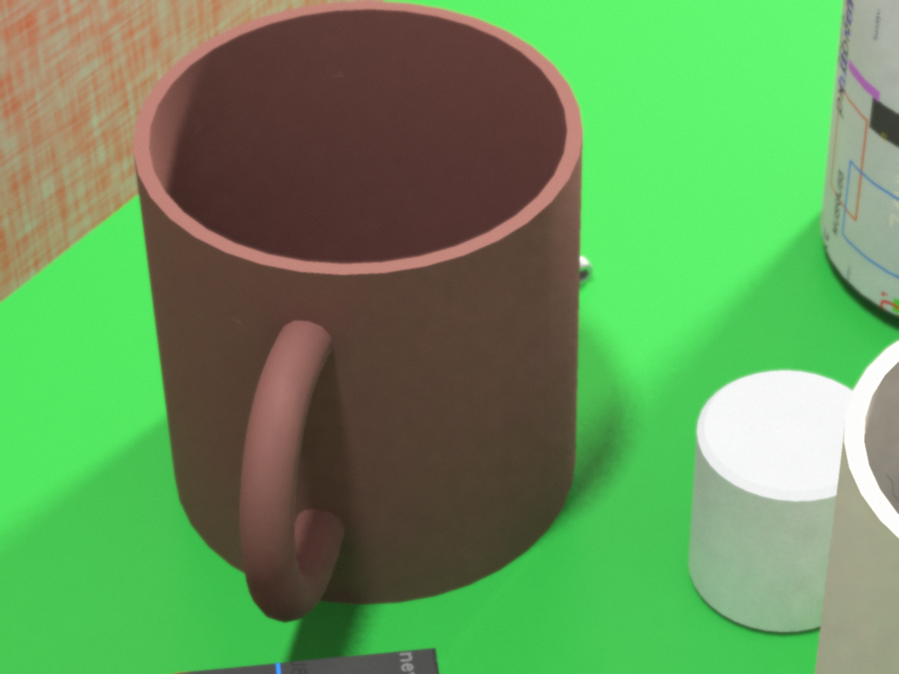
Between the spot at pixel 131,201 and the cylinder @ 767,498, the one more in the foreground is the cylinder @ 767,498.
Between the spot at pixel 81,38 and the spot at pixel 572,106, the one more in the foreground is the spot at pixel 572,106.
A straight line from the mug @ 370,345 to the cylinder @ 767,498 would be 0.08 metres long.
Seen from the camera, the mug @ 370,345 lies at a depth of 0.47 metres.
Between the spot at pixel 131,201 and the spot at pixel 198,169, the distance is 0.10 metres.
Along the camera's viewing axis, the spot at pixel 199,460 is 0.51 metres out.
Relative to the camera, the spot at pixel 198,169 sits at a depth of 0.52 metres.
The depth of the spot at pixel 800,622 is 0.50 metres.
